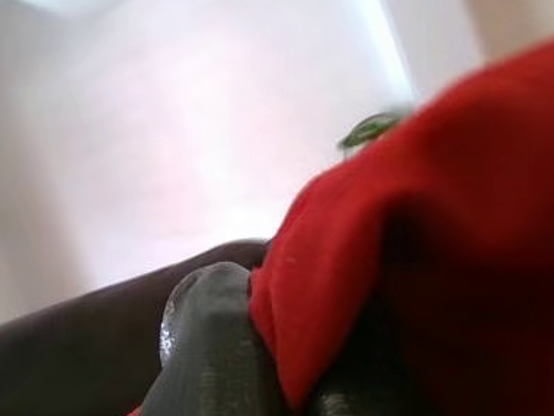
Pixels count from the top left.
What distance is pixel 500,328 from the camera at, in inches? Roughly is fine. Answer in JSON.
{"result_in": 3}
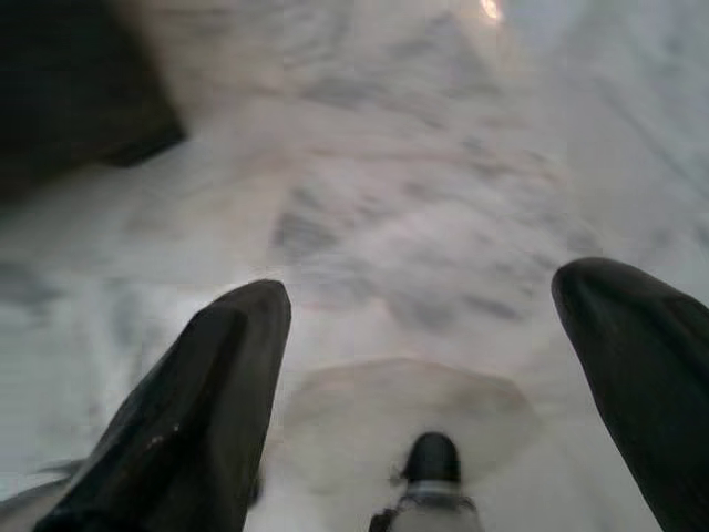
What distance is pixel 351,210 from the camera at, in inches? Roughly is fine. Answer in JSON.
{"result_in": 28}
